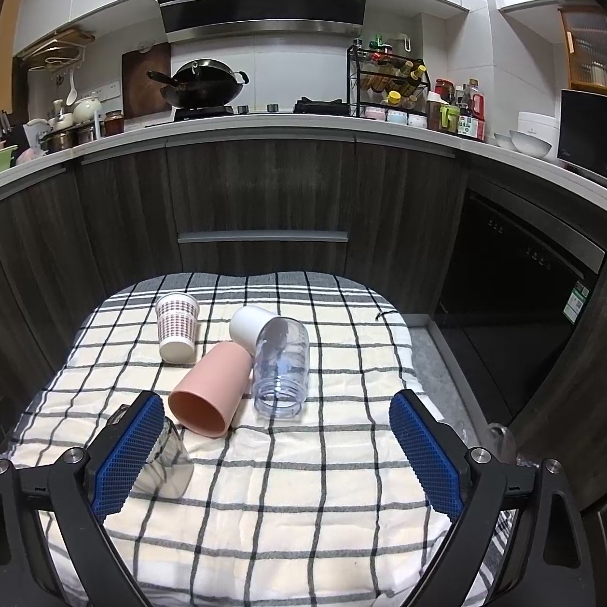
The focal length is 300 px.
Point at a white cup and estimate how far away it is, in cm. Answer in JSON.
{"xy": [246, 324], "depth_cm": 40.8}
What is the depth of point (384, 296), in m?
1.12
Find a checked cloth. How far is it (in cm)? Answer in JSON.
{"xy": [308, 510], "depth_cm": 24.8}
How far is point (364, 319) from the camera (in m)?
0.50
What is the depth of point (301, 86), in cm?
111.3
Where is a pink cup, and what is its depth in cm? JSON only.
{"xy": [206, 398], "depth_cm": 28.6}
